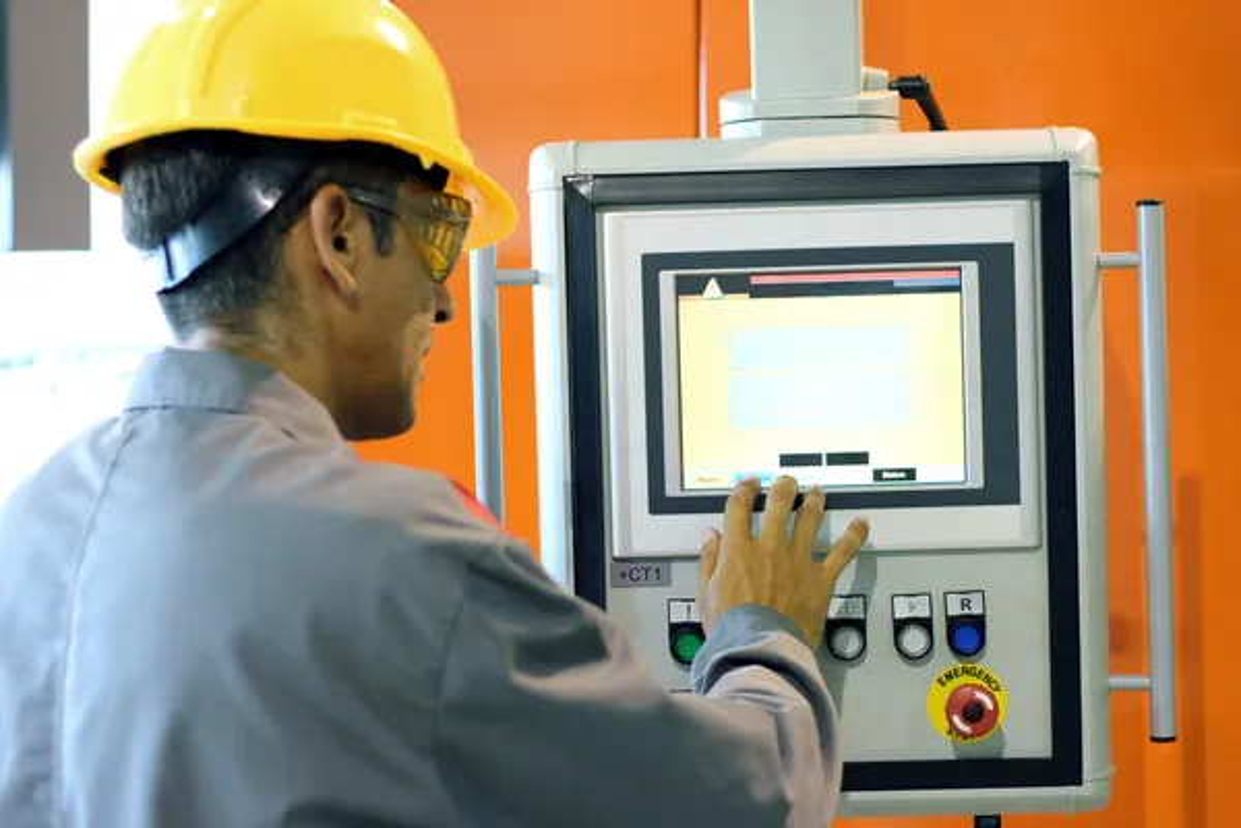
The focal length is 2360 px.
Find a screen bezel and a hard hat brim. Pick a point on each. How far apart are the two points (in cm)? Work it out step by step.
Screen bezel: at (669, 369), depth: about 168.6 cm
Hard hat brim: at (462, 170), depth: about 148.7 cm
Offset across the image: about 18.1 cm
Depth offset = 168.6 - 148.7 = 19.9 cm
Distance = sqrt(offset across the image^2 + depth offset^2) = sqrt(18.1^2 + 19.9^2) = 26.9 cm
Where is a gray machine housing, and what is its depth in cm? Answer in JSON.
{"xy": [909, 526], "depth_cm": 168.1}
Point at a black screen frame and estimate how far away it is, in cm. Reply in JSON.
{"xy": [1053, 404], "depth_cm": 168.4}
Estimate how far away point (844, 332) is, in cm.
167.7
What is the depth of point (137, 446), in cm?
131.3
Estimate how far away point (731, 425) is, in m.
1.69
